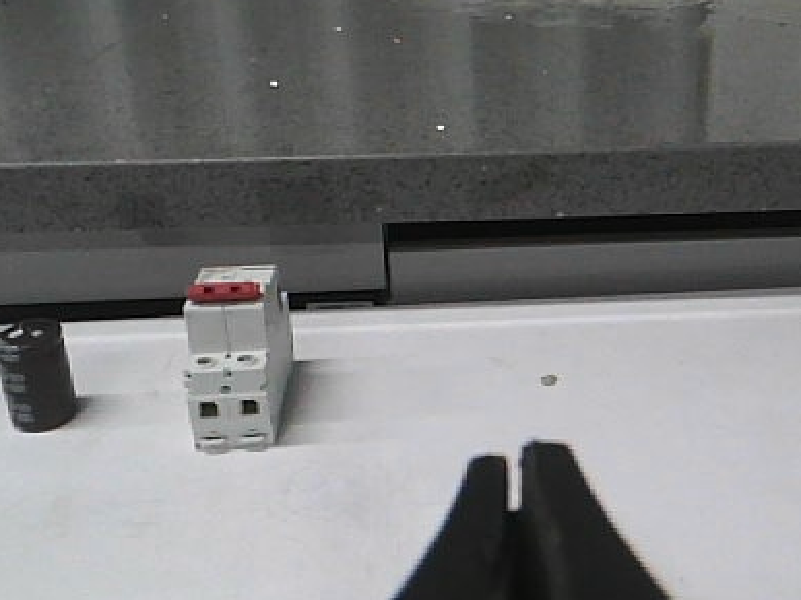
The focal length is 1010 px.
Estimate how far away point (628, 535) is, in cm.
40.9
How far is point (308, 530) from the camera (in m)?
0.414
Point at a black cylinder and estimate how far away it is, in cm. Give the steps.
Position in the image: (29, 351)
Edge pixels: (22, 320), (49, 428)
Size in pixels = √((49 - 22)² + (428 - 320)²) = 111 px
Real size ≈ 5.2 cm
Depth = focal length · real size / size in pixels = 1010 · 5.2 / 111 = 47.3 cm
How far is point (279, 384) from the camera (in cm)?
48.5
